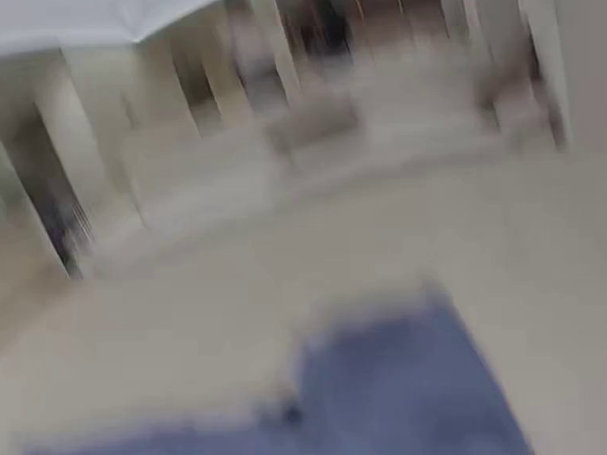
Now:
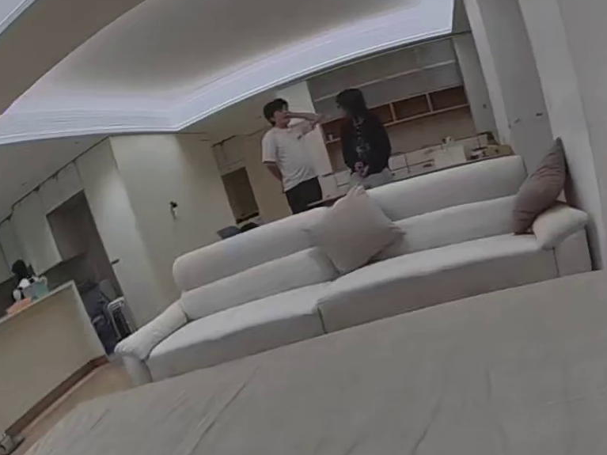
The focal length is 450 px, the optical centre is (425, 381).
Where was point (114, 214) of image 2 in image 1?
[70, 131]
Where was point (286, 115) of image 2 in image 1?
[247, 12]
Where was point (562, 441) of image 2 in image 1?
[501, 278]
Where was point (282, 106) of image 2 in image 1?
[242, 6]
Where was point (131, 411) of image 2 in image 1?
[79, 303]
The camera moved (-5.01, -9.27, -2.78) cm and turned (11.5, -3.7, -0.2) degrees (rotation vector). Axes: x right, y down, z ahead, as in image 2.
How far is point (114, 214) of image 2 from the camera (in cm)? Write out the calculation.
In image 1: (70, 131)
Lens distortion: too large to triangulate
Estimated depth ~ 419.0 cm
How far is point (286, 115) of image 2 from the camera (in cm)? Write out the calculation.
In image 1: (247, 12)
Lens distortion: too large to triangulate
Estimated depth ~ 353.0 cm
